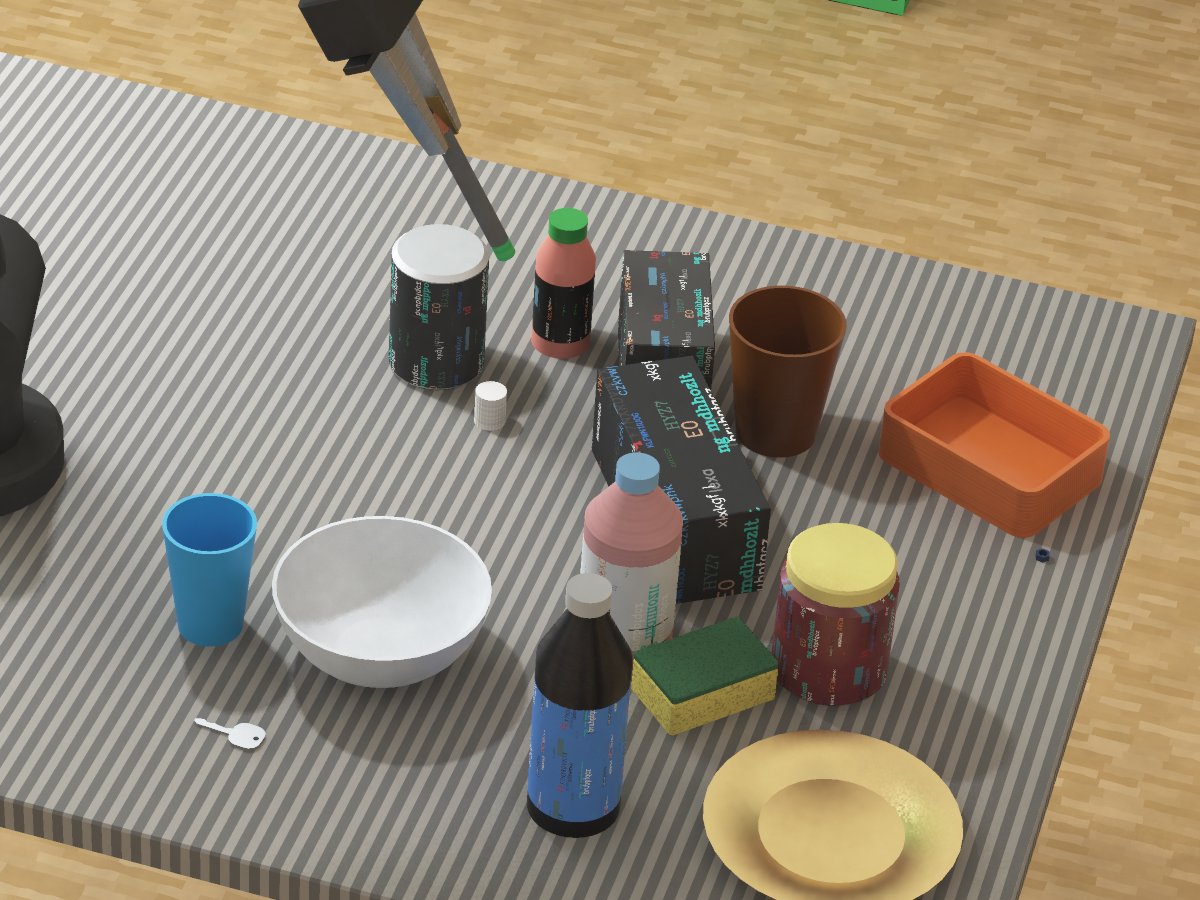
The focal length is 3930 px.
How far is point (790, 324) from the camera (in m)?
2.993
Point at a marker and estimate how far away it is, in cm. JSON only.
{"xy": [475, 195], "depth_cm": 275.2}
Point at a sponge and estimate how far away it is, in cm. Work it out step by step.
Location: (704, 675)
Edges: (689, 632), (720, 717)
Apparent span = sqrt((720 - 689)^2 + (717 - 632)^2) = 90 px
Actual span: about 6.5 cm
Depth = focal length * actual span / apparent span = 3930 * 6.5 / 90 = 283.8 cm
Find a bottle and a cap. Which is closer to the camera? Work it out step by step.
Bottle: pixel (579, 715), depth: about 258.8 cm
Cap: pixel (490, 405), depth: about 297.9 cm
Compare the depths: 258.8 < 297.9
Closer: bottle
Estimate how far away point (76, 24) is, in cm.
468.9
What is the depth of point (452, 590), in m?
2.807
